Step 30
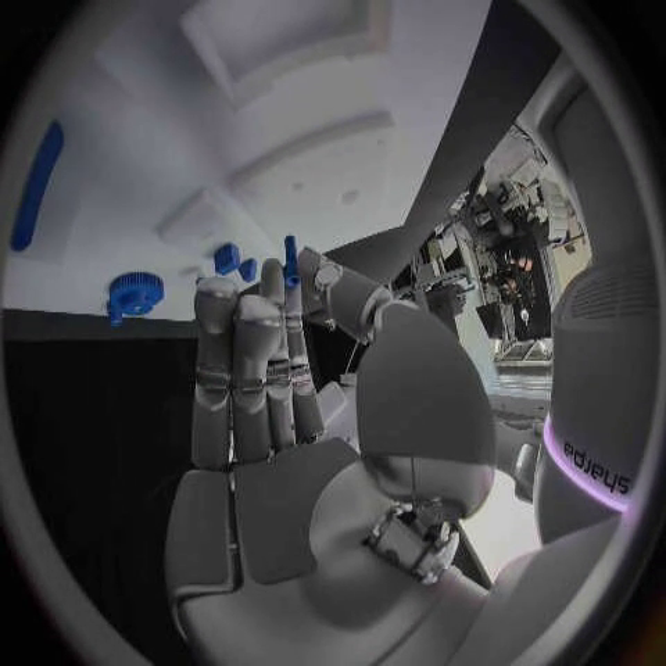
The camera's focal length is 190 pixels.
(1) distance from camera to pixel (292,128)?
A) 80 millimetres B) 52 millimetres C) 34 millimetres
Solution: A
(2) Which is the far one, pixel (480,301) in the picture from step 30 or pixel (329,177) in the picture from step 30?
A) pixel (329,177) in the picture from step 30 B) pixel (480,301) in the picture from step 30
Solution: B
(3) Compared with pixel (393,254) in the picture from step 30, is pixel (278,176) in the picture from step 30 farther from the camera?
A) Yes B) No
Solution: B
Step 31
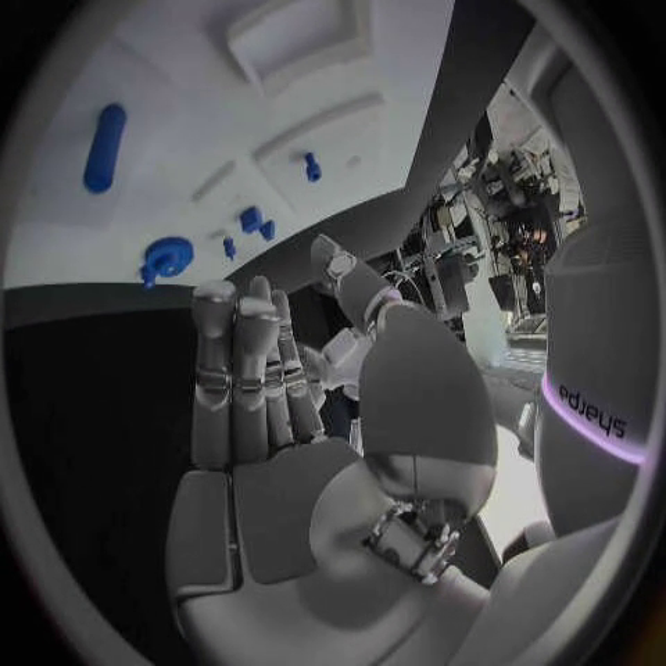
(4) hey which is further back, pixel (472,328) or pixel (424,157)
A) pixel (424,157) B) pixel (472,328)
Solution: B
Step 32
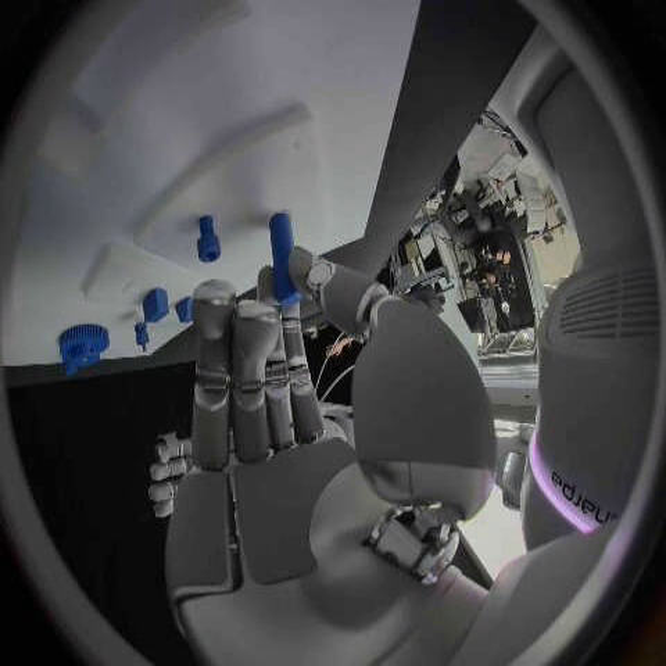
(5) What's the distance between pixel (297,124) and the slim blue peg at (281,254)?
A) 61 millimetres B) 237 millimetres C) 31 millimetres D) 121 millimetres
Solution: A
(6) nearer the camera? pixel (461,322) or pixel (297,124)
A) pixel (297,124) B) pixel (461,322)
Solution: A
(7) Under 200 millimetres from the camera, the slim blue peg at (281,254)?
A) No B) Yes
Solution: B
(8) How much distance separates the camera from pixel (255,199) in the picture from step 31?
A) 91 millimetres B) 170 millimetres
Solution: B
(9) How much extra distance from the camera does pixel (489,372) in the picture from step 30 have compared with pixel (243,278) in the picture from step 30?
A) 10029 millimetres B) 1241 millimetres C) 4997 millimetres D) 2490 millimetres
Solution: D
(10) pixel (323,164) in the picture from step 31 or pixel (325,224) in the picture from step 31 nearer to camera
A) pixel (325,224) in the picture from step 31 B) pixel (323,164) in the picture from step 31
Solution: B
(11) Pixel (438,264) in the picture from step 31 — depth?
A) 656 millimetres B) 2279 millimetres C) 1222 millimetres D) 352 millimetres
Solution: C
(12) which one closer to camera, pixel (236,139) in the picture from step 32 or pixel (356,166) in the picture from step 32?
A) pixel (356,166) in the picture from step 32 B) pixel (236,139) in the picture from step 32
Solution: B
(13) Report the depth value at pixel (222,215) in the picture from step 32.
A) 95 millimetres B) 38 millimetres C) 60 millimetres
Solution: A
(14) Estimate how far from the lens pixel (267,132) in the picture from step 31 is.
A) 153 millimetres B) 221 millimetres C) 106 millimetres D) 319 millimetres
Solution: C
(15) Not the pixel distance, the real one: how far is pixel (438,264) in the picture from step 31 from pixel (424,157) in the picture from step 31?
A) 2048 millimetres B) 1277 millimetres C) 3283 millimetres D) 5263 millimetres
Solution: B
